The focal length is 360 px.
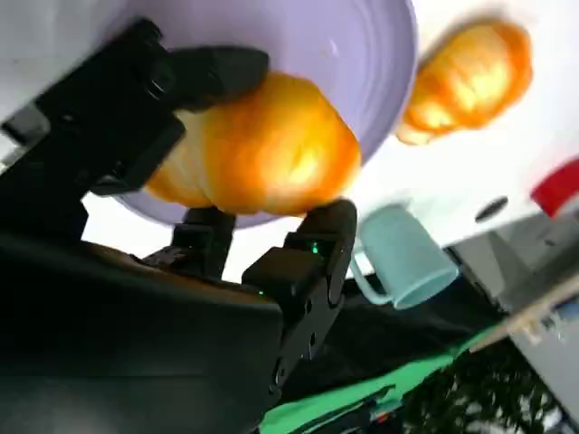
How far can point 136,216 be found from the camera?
255mm

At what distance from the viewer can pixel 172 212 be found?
0.232m

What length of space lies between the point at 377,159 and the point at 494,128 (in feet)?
0.471

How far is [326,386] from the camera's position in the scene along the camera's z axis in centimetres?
75.4

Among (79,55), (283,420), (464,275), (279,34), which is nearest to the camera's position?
(79,55)

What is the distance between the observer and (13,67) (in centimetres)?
15.3

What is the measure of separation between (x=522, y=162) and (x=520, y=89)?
0.817ft

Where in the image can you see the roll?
[262,150]

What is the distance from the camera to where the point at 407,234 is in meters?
0.374

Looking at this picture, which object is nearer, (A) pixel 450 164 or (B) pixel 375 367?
(A) pixel 450 164

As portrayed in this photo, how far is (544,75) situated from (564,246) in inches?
71.99

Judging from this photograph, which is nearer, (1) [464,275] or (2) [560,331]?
(1) [464,275]

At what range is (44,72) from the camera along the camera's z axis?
0.159 m

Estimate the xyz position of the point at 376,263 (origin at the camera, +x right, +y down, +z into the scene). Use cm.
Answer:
(9.4, 4.7, 38.5)

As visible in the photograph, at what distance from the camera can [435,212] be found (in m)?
0.463

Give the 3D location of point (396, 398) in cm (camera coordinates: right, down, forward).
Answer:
(39.0, 65.2, 128.6)

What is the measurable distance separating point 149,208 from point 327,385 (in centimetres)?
66.9

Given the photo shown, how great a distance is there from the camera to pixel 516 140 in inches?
15.71

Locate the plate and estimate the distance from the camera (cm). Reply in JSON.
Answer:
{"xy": [362, 53], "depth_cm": 21.3}
